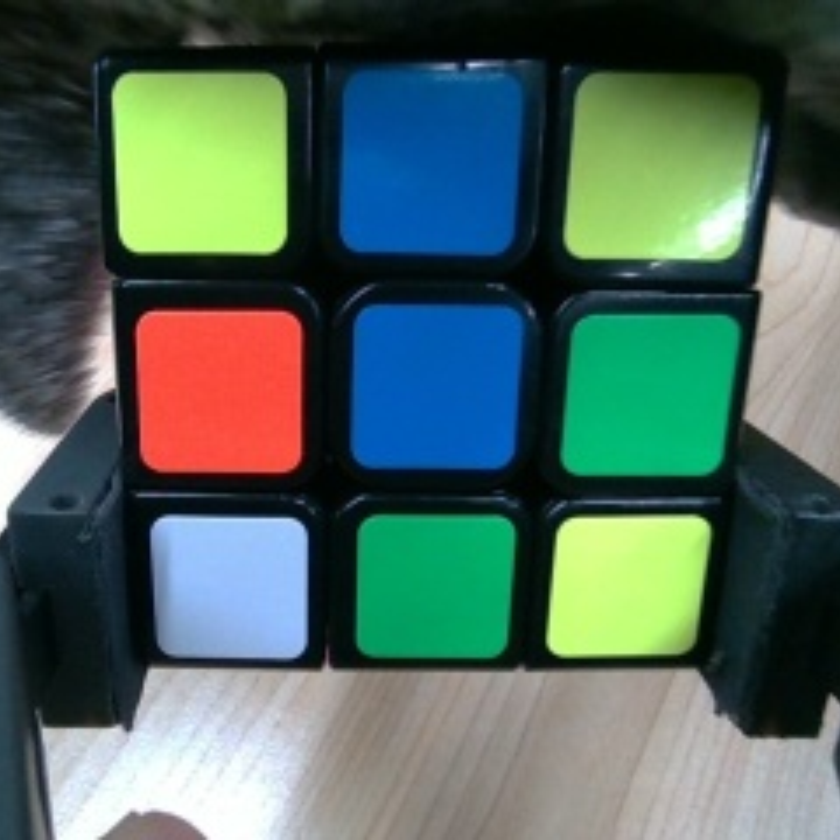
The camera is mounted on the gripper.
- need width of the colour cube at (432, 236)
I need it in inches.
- Something like 2.4 in.
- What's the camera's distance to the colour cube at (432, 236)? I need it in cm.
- Approximately 7.1 cm.
